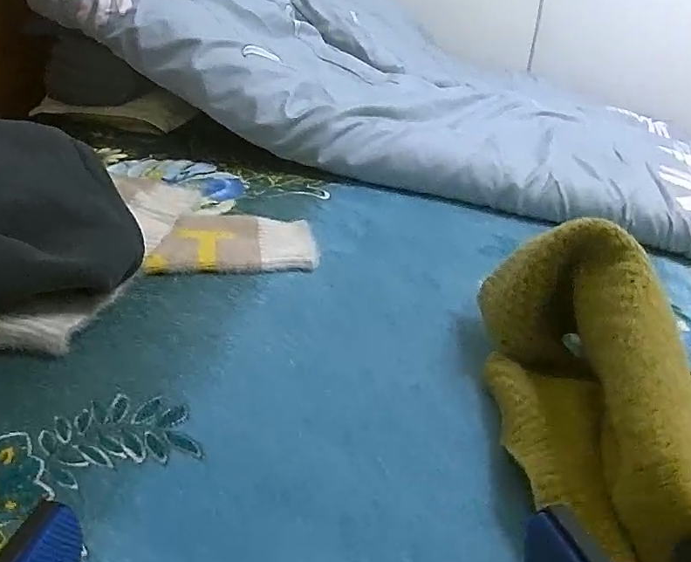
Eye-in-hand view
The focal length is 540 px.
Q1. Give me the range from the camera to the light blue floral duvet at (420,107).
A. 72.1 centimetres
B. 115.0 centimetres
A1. A

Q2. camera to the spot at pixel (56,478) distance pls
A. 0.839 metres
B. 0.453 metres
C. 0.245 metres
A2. C

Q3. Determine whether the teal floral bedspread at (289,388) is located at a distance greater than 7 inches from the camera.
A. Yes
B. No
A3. A

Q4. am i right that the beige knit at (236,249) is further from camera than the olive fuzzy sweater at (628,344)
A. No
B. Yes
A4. B

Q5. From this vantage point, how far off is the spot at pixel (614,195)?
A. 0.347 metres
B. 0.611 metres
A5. B

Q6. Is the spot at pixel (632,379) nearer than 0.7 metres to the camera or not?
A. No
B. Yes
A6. B

